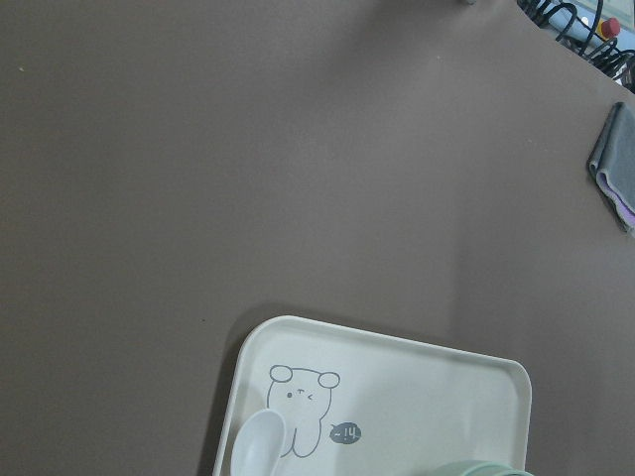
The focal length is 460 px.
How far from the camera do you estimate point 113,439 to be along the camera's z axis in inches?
10.95

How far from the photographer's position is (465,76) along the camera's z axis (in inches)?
17.96

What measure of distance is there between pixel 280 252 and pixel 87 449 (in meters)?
0.173

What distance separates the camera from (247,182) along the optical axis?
1.096 feet

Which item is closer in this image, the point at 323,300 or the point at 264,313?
the point at 264,313

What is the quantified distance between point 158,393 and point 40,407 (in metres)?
0.065

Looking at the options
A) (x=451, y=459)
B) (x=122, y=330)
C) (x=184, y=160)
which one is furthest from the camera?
(x=451, y=459)

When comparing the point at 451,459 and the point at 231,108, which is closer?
the point at 231,108

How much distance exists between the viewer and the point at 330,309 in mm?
360

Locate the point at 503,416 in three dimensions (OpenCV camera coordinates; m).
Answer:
(0.179, 0.169, 0.445)

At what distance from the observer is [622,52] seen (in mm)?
660

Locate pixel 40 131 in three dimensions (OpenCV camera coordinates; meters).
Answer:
(-0.164, -0.065, 0.271)

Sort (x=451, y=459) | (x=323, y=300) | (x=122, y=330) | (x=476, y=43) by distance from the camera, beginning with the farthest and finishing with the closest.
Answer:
(x=476, y=43) → (x=451, y=459) → (x=323, y=300) → (x=122, y=330)

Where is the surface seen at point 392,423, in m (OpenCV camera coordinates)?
(0.061, 0.151, 0.380)

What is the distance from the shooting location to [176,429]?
0.296 m

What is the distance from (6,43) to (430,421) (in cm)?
41.1

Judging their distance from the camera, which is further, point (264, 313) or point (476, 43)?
point (476, 43)

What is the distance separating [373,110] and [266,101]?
0.100 meters

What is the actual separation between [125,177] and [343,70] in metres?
0.197

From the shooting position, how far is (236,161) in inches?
13.03

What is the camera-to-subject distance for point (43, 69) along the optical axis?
0.901 feet

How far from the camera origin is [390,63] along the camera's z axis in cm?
40.9

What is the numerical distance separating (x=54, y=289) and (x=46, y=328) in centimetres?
2.3
